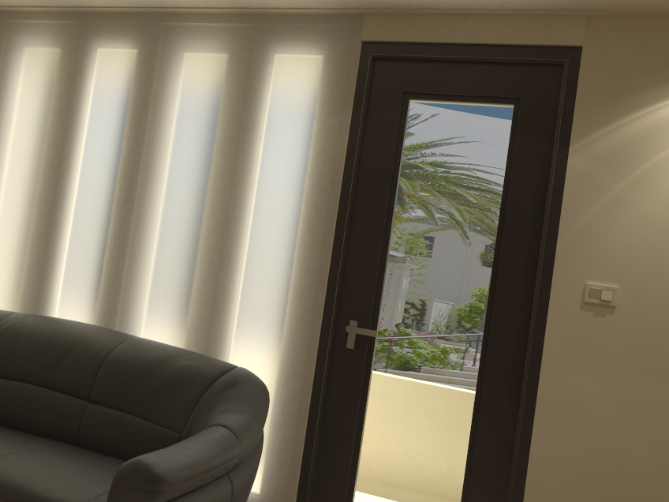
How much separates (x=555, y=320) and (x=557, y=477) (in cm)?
65

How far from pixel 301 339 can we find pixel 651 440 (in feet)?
5.09

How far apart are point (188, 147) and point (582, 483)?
2.43 m

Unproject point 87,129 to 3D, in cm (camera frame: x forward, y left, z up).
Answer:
(386, 136, 67)

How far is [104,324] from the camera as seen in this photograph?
3.73m

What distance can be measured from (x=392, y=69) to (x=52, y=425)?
7.44 ft

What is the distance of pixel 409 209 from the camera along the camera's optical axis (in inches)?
128

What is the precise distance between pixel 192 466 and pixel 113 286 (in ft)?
4.91

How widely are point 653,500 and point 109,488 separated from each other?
210cm

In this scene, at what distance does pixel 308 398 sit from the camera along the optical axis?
10.8 feet

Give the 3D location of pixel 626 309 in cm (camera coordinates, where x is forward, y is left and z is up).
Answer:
(282, -119, -24)

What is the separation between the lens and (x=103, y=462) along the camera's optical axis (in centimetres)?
291

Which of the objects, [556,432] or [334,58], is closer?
[556,432]

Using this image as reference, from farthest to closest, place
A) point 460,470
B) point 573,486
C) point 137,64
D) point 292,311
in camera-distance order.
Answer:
point 137,64
point 292,311
point 460,470
point 573,486

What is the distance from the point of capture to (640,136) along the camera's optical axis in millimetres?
2844

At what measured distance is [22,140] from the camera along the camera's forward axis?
4025mm

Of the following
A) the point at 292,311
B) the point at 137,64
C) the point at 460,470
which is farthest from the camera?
the point at 137,64

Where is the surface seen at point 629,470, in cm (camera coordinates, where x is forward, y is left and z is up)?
(278, -118, -88)

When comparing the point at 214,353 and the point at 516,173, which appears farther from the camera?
the point at 214,353

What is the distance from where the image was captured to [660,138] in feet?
9.24

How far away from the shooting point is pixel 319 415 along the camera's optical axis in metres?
3.27

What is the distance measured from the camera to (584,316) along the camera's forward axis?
2880 mm

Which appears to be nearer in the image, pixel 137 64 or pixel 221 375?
pixel 221 375
